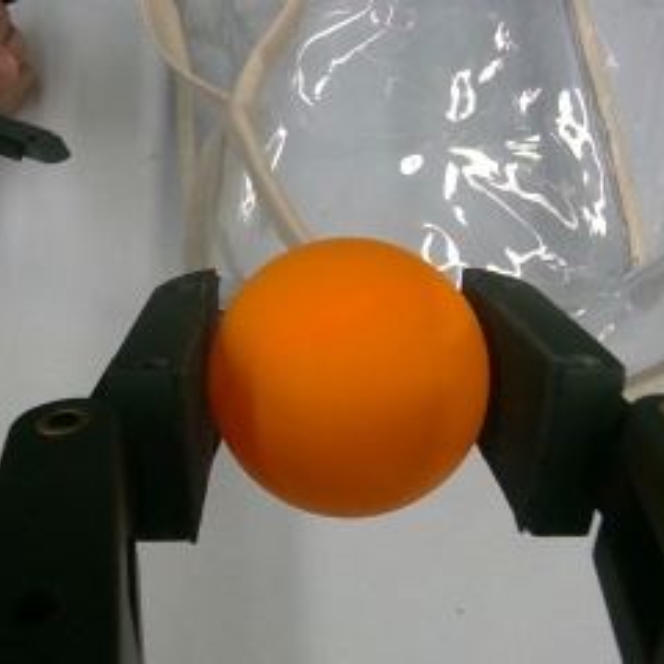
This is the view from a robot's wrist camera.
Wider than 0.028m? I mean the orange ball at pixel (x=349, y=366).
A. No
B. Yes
B.
